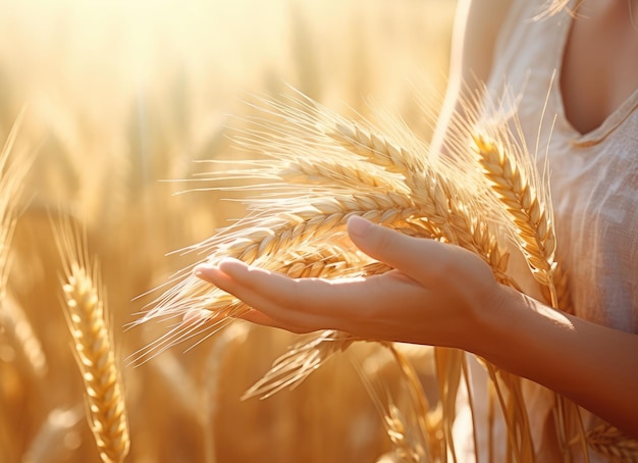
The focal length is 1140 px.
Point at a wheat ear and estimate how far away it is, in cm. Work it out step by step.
Position in the image: (522, 209)
Endpoints: (485, 136), (556, 307)
Apparent span = √((556 − 485)² + (307 − 136)²) = 185 px
Actual span ≈ 10.3 cm
Distance = focal length × actual span / apparent span = 1140 × 10.3 / 185 = 63.5 cm
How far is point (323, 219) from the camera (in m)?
0.593
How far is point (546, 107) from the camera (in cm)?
77.3
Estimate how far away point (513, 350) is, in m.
0.619
